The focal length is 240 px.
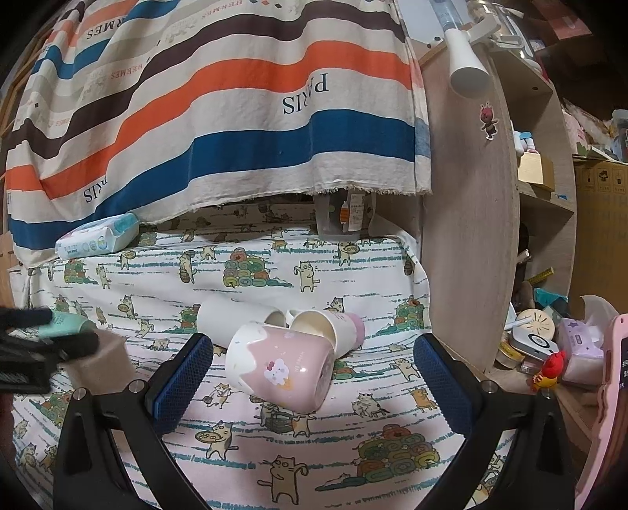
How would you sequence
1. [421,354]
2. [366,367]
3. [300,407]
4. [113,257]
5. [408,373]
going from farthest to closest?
[113,257], [366,367], [408,373], [300,407], [421,354]

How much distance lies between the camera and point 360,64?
0.28 metres

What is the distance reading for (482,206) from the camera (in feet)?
0.82

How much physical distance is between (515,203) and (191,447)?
416mm

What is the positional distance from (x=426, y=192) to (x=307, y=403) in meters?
0.34

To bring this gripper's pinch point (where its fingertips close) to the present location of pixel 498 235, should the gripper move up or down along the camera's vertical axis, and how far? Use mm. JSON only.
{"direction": "up", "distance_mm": 71}

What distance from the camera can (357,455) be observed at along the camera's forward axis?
0.530 ft

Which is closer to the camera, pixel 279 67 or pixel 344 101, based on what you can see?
pixel 344 101

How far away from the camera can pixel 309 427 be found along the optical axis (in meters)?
0.20

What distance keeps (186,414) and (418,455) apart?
23.5 cm

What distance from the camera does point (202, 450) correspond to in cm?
15.3

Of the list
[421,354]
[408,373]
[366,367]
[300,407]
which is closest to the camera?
[421,354]

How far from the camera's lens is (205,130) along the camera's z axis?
0.29 metres

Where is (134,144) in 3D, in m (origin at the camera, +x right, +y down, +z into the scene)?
(-0.357, -0.239, 0.334)

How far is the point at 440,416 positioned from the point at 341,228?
30.0cm

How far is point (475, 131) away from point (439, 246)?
0.632 ft

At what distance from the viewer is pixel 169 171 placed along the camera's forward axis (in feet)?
1.16

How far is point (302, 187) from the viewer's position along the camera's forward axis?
381mm

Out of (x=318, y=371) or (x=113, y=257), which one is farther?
(x=113, y=257)

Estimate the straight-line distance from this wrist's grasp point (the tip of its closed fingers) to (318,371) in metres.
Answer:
0.09

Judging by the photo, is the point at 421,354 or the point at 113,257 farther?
the point at 113,257

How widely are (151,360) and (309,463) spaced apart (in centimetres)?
27.2

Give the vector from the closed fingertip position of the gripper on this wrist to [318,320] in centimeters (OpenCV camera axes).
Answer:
(0.5, 3.6, 17.9)

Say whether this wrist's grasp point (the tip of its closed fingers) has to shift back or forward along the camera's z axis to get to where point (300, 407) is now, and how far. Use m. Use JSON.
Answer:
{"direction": "forward", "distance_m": 0.066}

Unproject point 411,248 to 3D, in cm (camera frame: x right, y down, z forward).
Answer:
(16.7, -2.8, 39.2)

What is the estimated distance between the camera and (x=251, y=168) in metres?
0.34

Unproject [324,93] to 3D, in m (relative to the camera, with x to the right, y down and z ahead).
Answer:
(0.015, -0.242, 0.278)
